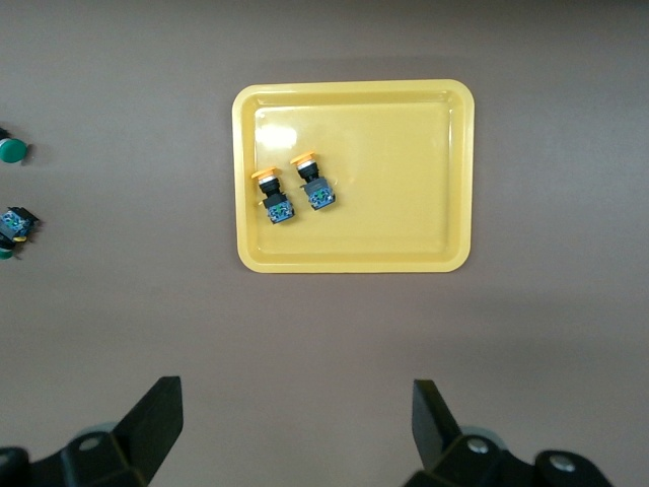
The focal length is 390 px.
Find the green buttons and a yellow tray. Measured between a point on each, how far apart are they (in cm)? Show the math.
Green buttons: at (13, 151), depth ≈ 57.8 cm
Yellow tray: at (407, 223), depth ≈ 58.3 cm
Offset across the image ≈ 59.5 cm
Depth offset = 58.3 - 57.8 = 0.5 cm
Straight-line distance = √(offset across the image² + depth offset²) = √(59.5² + 0.5²) = 59.5 cm
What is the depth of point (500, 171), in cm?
56.3
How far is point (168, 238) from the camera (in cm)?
60.7
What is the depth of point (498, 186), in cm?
56.6
